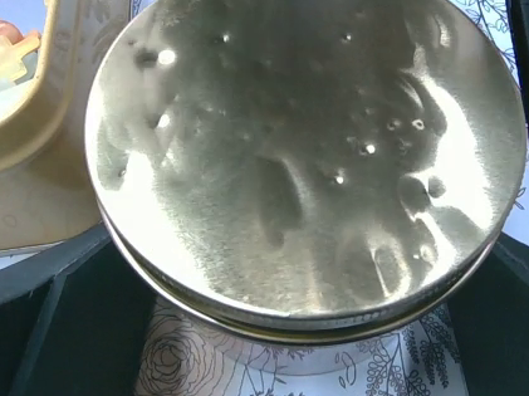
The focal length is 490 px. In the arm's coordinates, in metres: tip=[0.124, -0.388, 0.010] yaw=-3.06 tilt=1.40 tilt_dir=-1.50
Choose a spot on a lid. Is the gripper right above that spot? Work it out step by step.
Lid: at (307, 128)
Spot straight below the gripper: (299, 212)
Error right in the picture ≈ 0.000 m
Error up in the picture ≈ -0.011 m (measured in the arm's xy plane; from this camera angle, the point appears above the landing spot)
Picture right, in the arm's axes = (cos(yaw), sin(yaw)) = (cos(-3.06), sin(-3.06)) = (-0.997, -0.082)
Picture up, in the arm's axes = (-sin(yaw), cos(yaw)) = (0.082, -0.997)
Move = error right · picture right + error up · picture up = 0.000 · (-0.997, -0.082) + (-0.011) · (0.082, -0.997) = (-0.001, 0.011) m
New position = tip + move = (0.124, -0.388) + (-0.001, 0.011) = (0.123, -0.377) m
Distance to move = √((-0.001)² + 0.011²) = 0.011 m
Lined up (within 0.02 m)? 0.011 < 0.02, so yes
